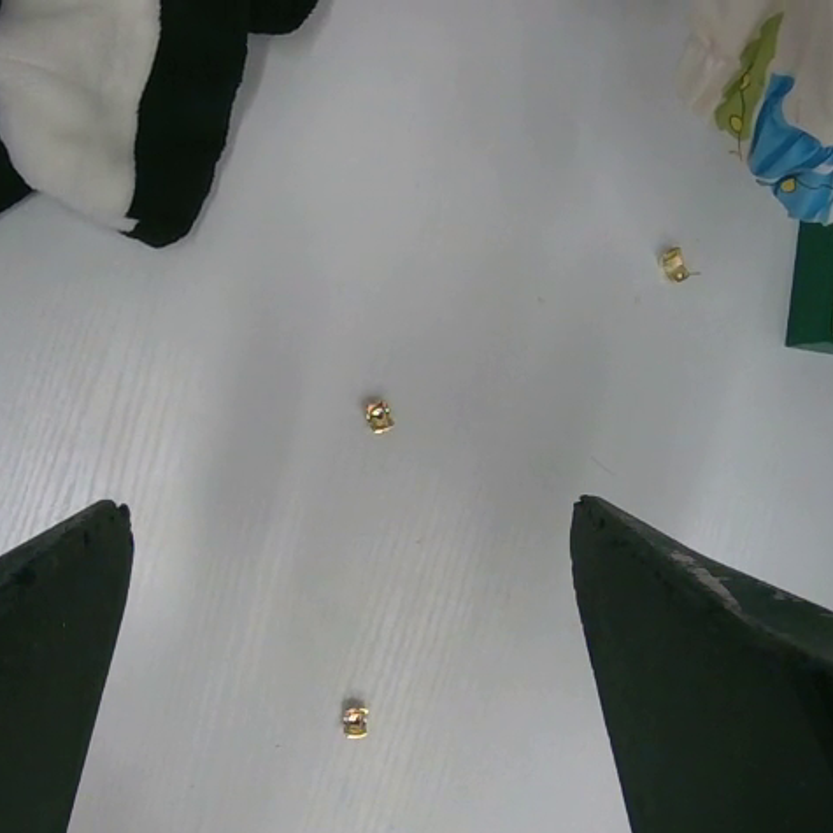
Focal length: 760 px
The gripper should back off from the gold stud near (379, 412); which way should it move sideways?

Left.

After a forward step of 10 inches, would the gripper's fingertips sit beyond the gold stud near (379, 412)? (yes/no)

Yes.

